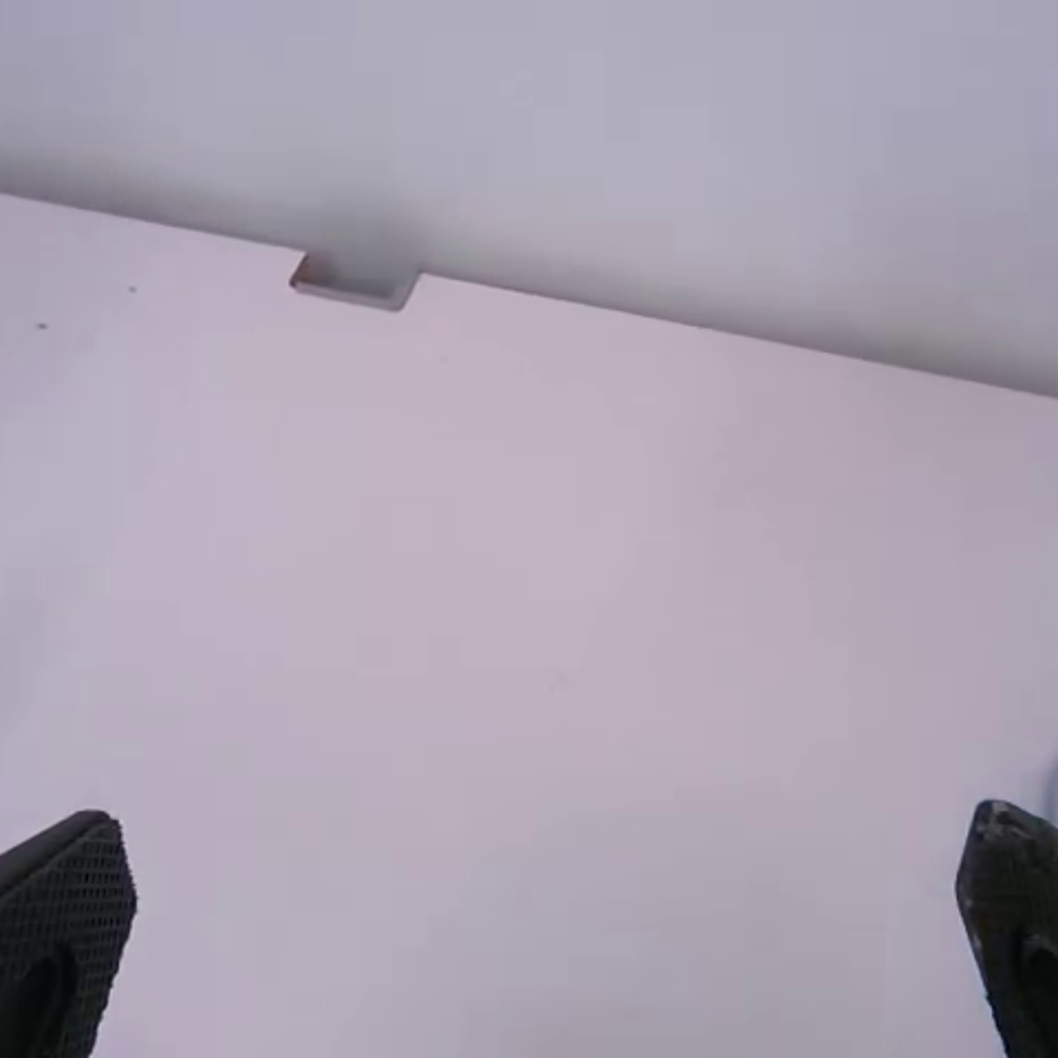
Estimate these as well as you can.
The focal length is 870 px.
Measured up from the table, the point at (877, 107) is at 11.6 cm.
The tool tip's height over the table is 22.0 cm.
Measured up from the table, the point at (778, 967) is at 0.0 cm.
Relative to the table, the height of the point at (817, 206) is 6.5 cm.
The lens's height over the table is 31.9 cm.
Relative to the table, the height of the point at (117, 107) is 5.0 cm.
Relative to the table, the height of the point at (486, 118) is 7.9 cm.
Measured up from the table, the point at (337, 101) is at 7.5 cm.
